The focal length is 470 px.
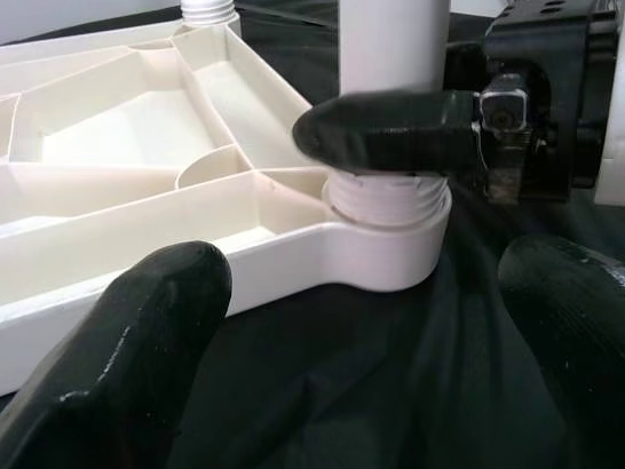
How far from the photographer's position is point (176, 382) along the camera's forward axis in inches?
2.85

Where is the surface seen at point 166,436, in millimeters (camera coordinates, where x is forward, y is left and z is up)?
(70, 22, -30)

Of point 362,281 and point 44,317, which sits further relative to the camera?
point 362,281

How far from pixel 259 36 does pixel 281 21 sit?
0.154 ft

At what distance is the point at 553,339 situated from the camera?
7.5cm

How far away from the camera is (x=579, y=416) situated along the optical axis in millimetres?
71

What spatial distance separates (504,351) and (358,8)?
0.114 m

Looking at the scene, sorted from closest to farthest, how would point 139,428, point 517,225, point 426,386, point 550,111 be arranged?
point 139,428, point 550,111, point 426,386, point 517,225

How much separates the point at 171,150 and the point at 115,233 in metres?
0.093

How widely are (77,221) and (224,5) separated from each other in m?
0.267

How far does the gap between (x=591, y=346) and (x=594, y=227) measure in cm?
14.4

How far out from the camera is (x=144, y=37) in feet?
1.148

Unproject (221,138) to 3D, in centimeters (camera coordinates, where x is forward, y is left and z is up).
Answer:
(22.9, 4.5, 4.7)

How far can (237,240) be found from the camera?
0.633 ft

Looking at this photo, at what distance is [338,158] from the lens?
135 millimetres

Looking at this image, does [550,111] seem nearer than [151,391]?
No

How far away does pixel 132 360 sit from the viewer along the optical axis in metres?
0.062

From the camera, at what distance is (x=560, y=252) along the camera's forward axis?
8.0 cm

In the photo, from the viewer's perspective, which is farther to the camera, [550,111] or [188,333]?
[550,111]

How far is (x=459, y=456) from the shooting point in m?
0.128

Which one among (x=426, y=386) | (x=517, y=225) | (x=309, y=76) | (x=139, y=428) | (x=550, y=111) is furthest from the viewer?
(x=309, y=76)

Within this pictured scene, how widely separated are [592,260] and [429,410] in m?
0.081

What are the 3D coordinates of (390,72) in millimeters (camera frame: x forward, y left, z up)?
(128, -22, 45)
